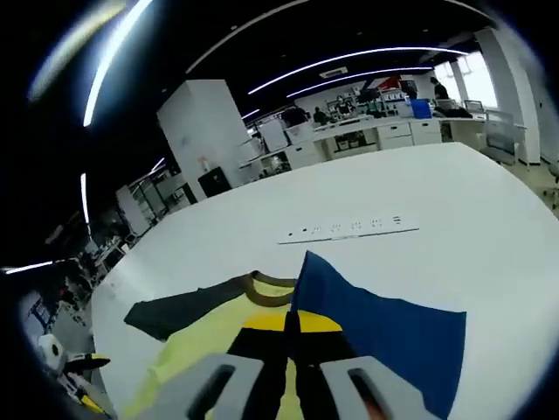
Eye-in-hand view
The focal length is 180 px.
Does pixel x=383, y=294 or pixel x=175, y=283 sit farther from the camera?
Pixel x=175, y=283.
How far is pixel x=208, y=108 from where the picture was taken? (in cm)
Roughly 228.1 centimetres.
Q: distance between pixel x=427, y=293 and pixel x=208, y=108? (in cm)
Roughly 318.2 centimetres.
